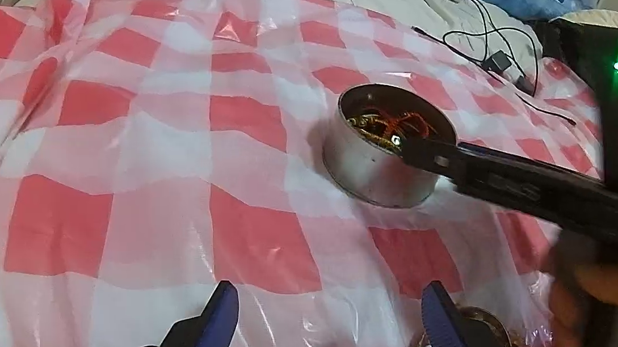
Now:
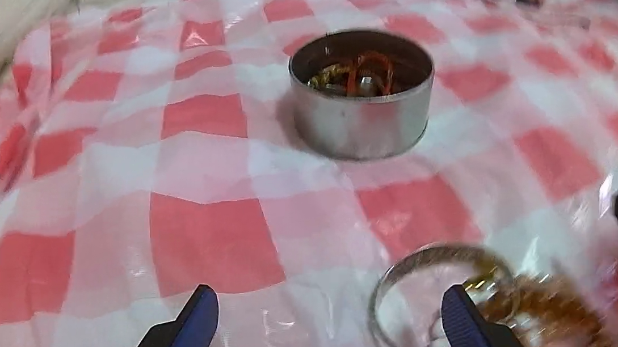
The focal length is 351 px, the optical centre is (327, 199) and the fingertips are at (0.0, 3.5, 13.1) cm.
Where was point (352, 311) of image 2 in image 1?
[371, 325]
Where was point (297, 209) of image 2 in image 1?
[326, 230]
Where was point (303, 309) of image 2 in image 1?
[333, 317]
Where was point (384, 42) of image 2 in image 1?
[420, 106]
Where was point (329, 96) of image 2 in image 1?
[367, 141]
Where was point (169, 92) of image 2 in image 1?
[211, 82]
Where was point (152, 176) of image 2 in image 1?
[201, 163]
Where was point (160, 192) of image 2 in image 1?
[209, 181]
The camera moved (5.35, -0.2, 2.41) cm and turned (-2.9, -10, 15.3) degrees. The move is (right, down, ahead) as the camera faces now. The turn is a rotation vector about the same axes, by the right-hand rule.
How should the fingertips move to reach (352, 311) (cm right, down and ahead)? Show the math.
Same point in image 1: (371, 325)
Lens distortion: small
Corrected for the turn = (371, 325) rotated by (2.9, 10, -15.3) degrees = (464, 286)
Disparity in x = 464 - 352 = 112 px
Pixels from centre = 464 - 327 = 137 px
Depth = (focal length * move right - pixels from centre * move ahead) / disparity = (351 * 5.35 - 137 * 2.41) / 112 = (1877.85 - 330.17) / 112 = 1547.68 / 112 = 13.8 cm
Right of the camera ~ 1.0 cm
Down from the camera ~ 4.6 cm
Offset = (right, down, depth) - fingertips = (1.0, 4.6, 13.8) - (0.0, 3.5, 13.1) = (1.0, 1.1, 0.7) cm
Would closing now pinch that exact spot? maybe
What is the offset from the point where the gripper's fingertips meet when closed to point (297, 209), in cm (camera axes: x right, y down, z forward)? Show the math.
Same point in image 1: (326, 230)
Lens distortion: small
Corrected for the turn = (326, 230) rotated by (2.9, 10, -15.3) degrees = (393, 204)
Disparity in x = 393 - 297 = 96 px
Pixels from centre = 393 - 327 = 66 px
Depth = (focal length * move right - pixels from centre * move ahead) / disparity = (351 * 5.35 - 66 * 2.41) / 96 = (1877.85 - 159.06) / 96 = 1718.79 / 96 = 17.9 cm
Right of the camera = (x - centre x) * depth / focal length = (297 - 327) * 17.9 / 351 = -1.5 cm
Down from the camera = (y - centre y) * depth / focal length = (209 - 199) * 17.9 / 351 = 0.5 cm
Offset = (right, down, depth) - fingertips = (-1.5, 0.5, 17.9) - (0.0, 3.5, 13.1) = (-1.5, -3.0, 4.8) cm
Would closing now pinch that exact spot? no
